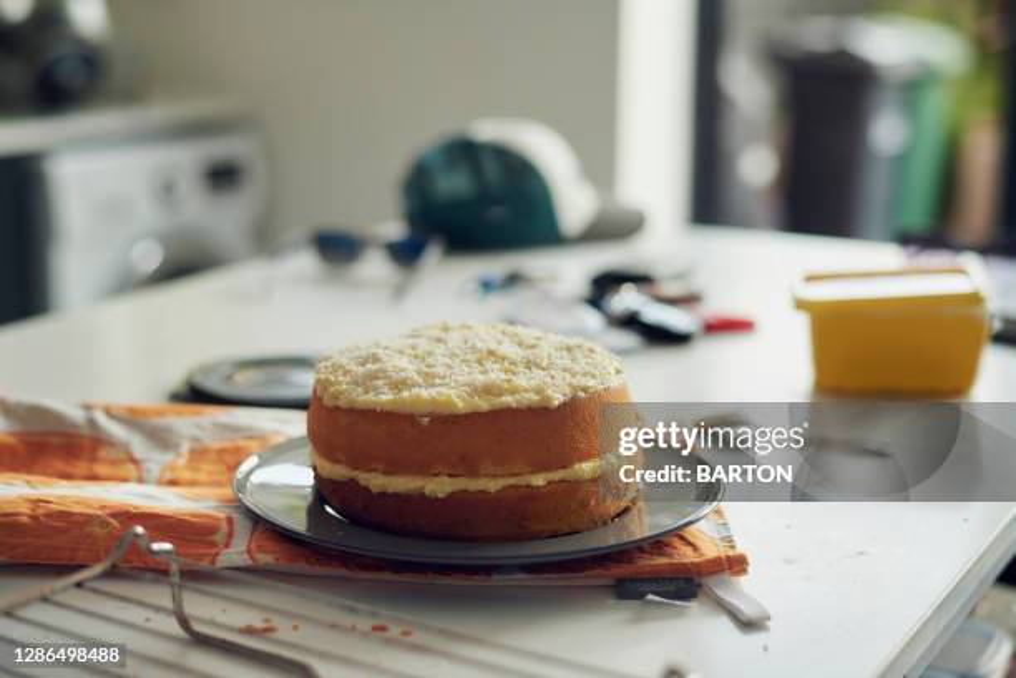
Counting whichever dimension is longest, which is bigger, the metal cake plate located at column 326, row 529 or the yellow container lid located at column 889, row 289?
the metal cake plate
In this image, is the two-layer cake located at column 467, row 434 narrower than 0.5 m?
Yes.
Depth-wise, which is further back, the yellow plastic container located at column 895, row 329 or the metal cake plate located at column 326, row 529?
The yellow plastic container is deeper.
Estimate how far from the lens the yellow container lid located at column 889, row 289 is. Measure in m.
Looks like 1.74 m.
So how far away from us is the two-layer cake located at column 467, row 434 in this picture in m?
The two-layer cake located at column 467, row 434 sits about 1.34 m away.
